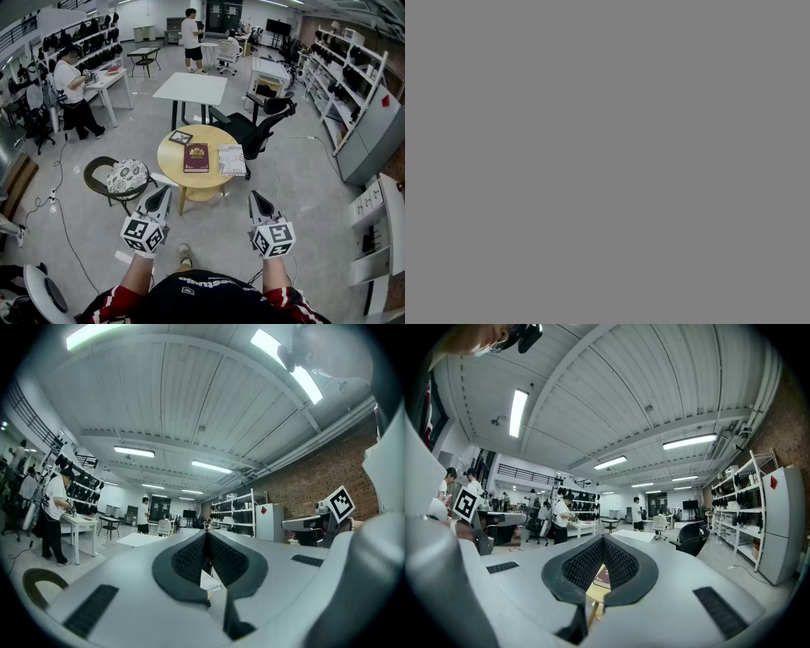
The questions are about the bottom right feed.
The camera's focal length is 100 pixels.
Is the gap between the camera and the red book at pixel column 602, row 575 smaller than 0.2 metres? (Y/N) N.
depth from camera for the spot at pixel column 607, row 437 2.27 metres.
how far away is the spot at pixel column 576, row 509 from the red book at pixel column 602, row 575 3.25 metres.
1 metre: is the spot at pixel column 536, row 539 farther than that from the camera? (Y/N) Y.
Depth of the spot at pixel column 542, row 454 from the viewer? 3.03 metres.
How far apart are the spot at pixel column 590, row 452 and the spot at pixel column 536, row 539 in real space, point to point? 3.37 metres.
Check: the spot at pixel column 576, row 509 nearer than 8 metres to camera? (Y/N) Y.
